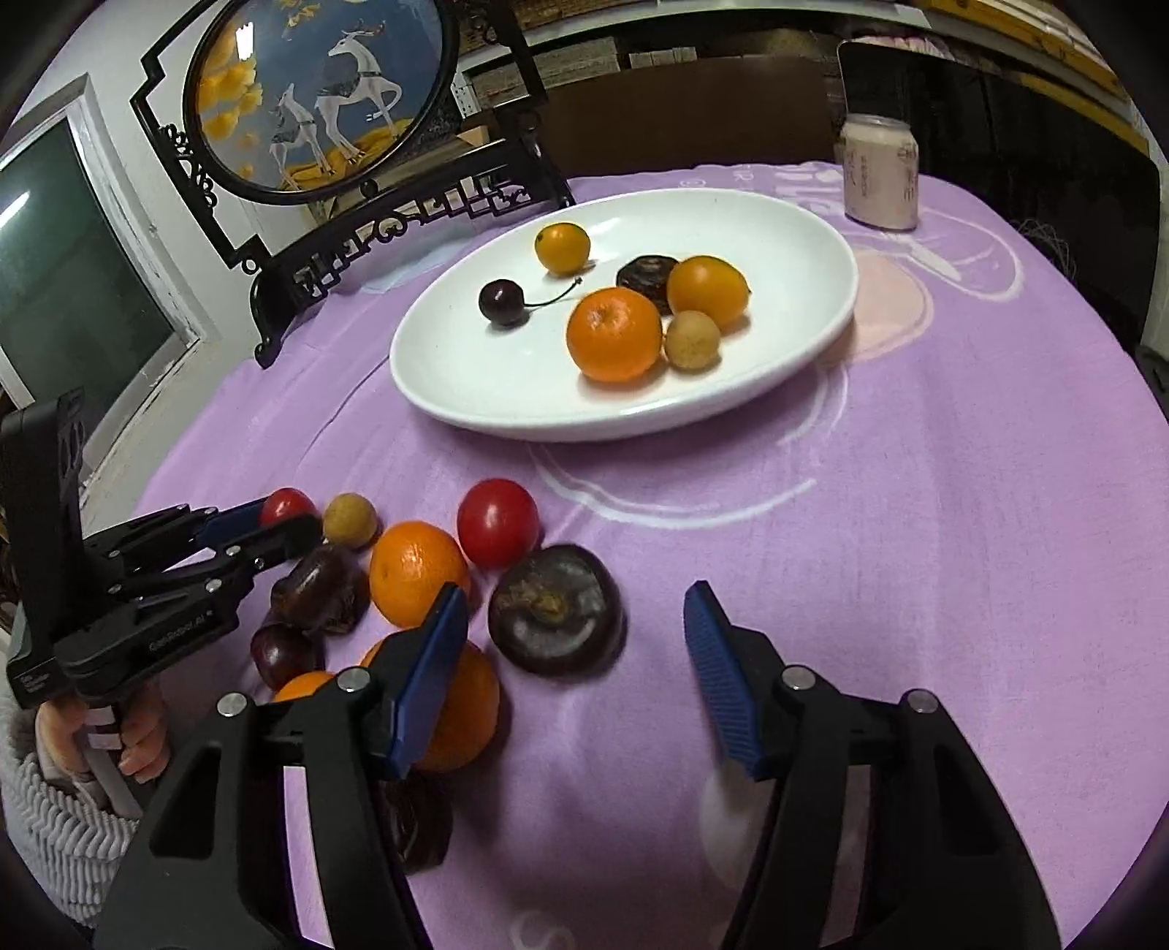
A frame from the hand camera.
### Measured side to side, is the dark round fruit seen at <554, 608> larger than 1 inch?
yes

